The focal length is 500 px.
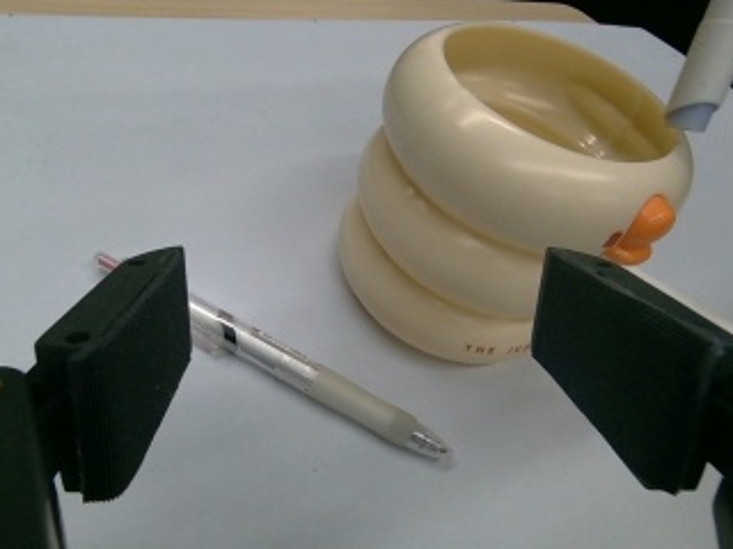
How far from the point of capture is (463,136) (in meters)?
0.139

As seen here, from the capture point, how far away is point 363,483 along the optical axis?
162 millimetres

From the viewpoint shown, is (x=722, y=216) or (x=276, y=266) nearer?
(x=276, y=266)

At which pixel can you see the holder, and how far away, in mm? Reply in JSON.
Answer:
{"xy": [486, 195], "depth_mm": 140}

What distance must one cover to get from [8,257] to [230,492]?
122 mm

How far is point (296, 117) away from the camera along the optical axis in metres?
0.282

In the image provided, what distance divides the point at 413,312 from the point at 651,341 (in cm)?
10.6

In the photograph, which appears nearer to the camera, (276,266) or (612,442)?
(612,442)

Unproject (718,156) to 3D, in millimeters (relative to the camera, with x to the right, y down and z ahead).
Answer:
(268, -91, 399)

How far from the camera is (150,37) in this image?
29.5 cm

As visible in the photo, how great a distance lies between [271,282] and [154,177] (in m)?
0.078

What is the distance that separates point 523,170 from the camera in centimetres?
13.5

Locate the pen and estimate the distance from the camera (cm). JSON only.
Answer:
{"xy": [711, 62], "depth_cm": 15.5}

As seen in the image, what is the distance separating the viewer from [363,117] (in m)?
0.299

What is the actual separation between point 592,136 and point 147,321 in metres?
0.184

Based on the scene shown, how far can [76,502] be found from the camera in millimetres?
134

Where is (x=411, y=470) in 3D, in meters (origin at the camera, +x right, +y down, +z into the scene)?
(0.015, 0.067, 0.170)

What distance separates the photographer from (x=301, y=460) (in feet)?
0.527
